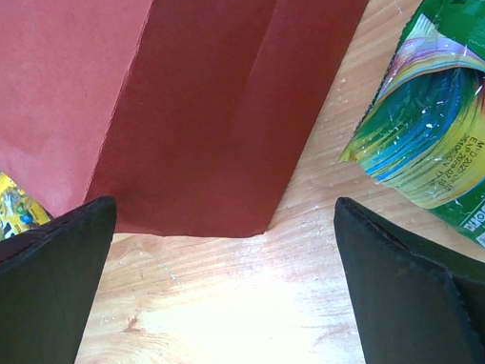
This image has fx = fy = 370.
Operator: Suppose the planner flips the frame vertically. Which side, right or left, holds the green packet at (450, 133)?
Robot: Right
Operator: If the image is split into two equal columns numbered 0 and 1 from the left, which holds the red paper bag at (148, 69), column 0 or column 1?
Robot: Column 0
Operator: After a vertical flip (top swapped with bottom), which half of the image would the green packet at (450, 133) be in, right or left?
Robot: Right
